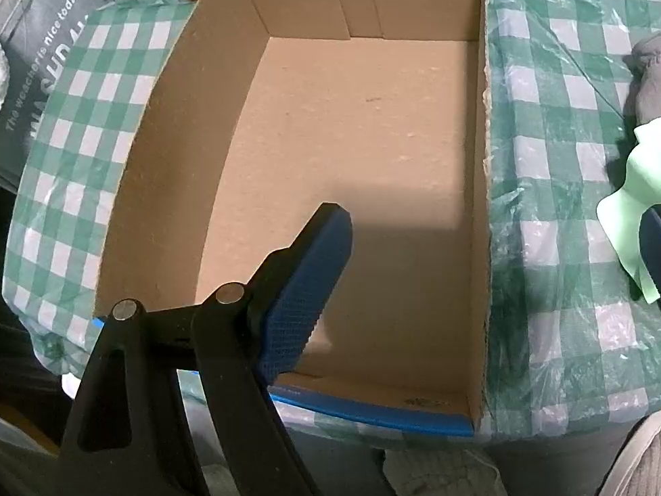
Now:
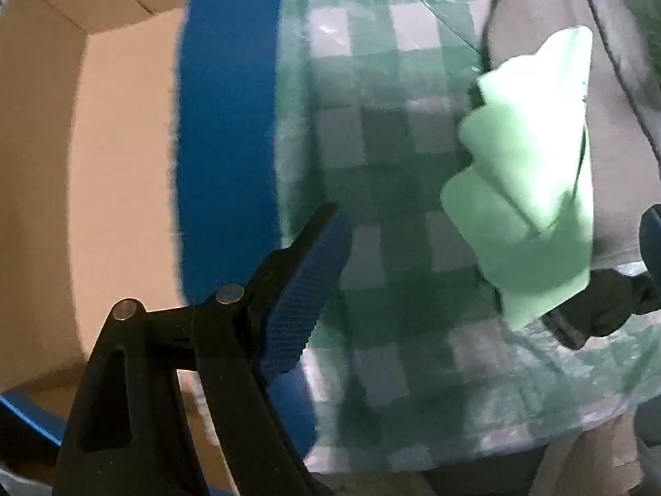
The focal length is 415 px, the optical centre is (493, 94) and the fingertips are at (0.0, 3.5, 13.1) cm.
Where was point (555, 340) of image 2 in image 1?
out of view
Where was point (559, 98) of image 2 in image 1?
out of view
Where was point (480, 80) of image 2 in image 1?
[635, 130]
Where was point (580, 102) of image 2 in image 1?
out of view
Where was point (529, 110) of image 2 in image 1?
out of view
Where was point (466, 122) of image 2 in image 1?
[629, 155]
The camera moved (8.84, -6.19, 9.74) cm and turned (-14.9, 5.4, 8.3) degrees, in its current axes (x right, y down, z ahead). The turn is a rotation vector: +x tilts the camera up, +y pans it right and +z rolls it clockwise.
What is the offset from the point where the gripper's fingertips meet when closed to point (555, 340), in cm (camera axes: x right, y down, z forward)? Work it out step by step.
Match in image 1: out of view, so can't triangulate
Estimated depth ≈ 20.9 cm
Right of the camera ≈ 3.6 cm
Down from the camera ≈ 14.2 cm
From the fingertips = (right, down, depth) - fingertips = (3.6, 14.2, 20.9) - (0.0, 3.5, 13.1) = (3.6, 10.7, 7.8) cm
Would closing now pinch that exact spot? no
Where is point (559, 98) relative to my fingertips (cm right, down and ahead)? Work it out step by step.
Match in image 1: out of view, so can't triangulate
Estimated depth ≈ 20.3 cm
Right of the camera = (x - centre x) · depth / focal length = (559 - 493) · 20.3 / 415 = 3.2 cm
Down from the camera = (y - centre y) · depth / focal length = (98 - 94) · 20.3 / 415 = 0.2 cm
From the fingertips = (right, down, depth) - fingertips = (3.2, 0.2, 20.3) - (0.0, 3.5, 13.1) = (3.2, -3.3, 7.2) cm
Would closing now pinch that exact spot? no
